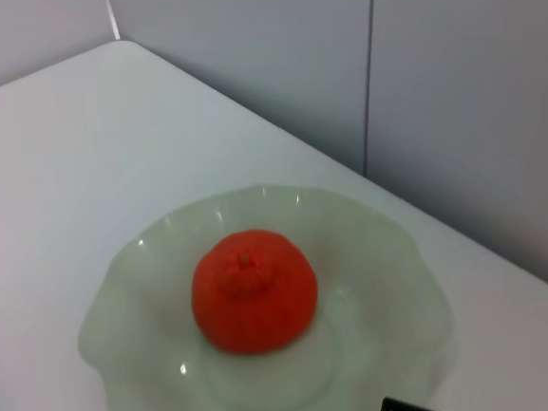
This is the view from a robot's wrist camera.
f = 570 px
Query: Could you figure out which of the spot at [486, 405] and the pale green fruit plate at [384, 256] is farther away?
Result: pale green fruit plate at [384, 256]
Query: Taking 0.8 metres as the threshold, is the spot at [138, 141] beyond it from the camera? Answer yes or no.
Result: No
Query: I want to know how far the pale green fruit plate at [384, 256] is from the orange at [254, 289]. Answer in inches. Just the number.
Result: 5
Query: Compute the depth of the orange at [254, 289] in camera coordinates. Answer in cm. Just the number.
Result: 34
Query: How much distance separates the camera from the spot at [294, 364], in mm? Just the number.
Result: 368
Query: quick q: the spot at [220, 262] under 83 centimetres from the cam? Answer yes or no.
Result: Yes
